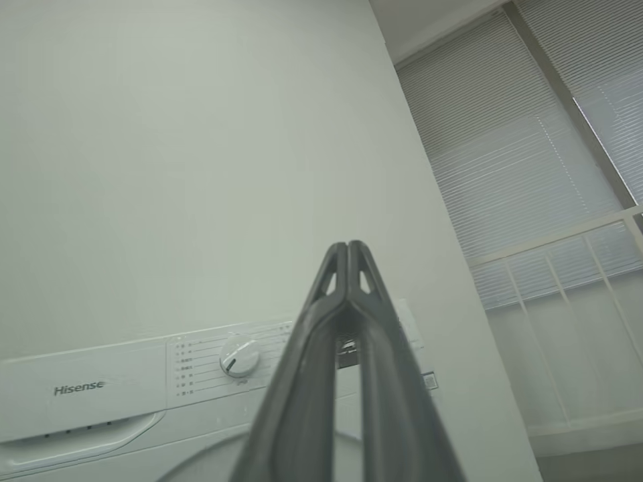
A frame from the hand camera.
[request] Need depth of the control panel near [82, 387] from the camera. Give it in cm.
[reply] 44.5 cm.
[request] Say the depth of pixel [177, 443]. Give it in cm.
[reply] 43.9 cm.
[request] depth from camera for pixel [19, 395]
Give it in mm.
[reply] 424 mm.
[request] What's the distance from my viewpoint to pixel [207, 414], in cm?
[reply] 46.0 cm.
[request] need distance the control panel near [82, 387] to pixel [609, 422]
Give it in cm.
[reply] 216.5 cm.
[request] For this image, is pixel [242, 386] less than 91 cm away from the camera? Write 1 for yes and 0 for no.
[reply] 1
